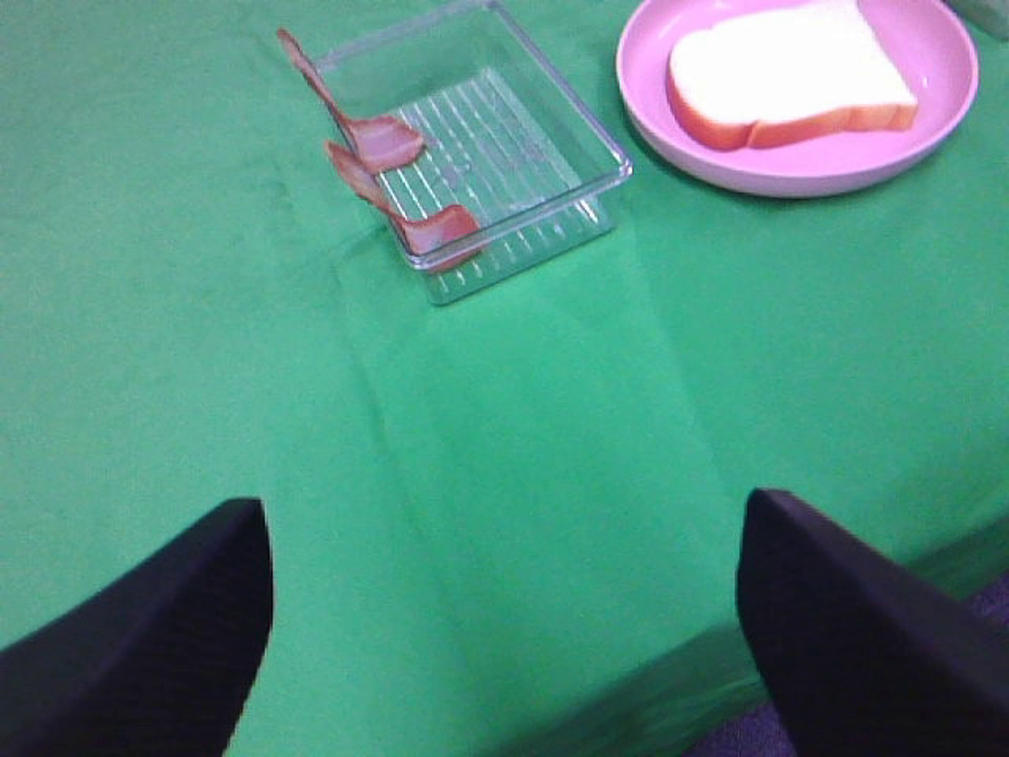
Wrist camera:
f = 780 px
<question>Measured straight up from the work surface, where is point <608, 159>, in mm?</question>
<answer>40mm.</answer>
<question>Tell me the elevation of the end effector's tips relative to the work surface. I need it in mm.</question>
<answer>235mm.</answer>
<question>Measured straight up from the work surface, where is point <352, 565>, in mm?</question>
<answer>0mm.</answer>
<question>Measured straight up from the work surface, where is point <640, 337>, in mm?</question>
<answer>0mm.</answer>
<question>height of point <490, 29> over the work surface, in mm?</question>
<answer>33mm.</answer>
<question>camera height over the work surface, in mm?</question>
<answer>353mm.</answer>
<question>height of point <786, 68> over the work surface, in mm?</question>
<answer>26mm.</answer>
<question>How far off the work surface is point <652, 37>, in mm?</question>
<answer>17mm.</answer>
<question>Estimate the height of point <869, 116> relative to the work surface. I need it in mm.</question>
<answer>16mm.</answer>
